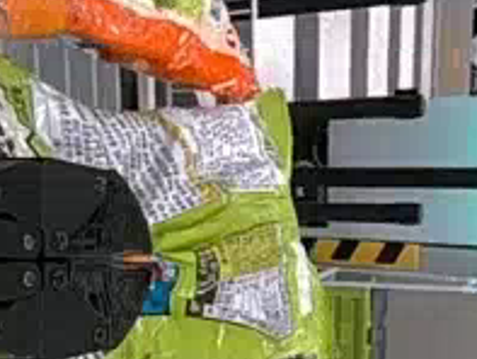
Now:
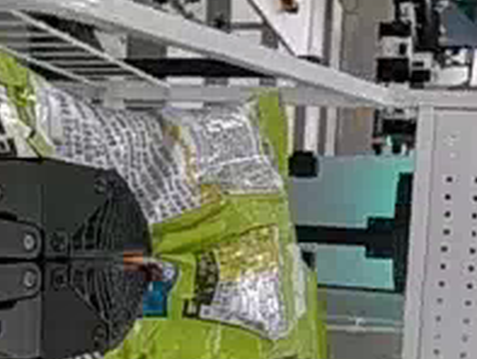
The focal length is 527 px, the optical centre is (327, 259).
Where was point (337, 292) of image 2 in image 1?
[445, 250]
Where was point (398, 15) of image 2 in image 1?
out of view
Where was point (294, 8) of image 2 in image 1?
out of view
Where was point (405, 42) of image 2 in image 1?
out of view
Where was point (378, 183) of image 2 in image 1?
out of view
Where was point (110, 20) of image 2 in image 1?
out of view
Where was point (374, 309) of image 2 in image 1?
out of view
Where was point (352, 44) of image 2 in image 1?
out of view
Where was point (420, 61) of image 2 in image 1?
out of view
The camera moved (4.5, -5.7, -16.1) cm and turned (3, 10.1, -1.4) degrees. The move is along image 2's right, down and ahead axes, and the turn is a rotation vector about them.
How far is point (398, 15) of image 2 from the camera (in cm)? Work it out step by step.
In image 1: out of view, so can't triangulate
Estimated depth ≈ 866.8 cm
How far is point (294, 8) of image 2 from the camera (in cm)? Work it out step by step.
In image 1: out of view, so can't triangulate
Estimated depth ≈ 156.8 cm
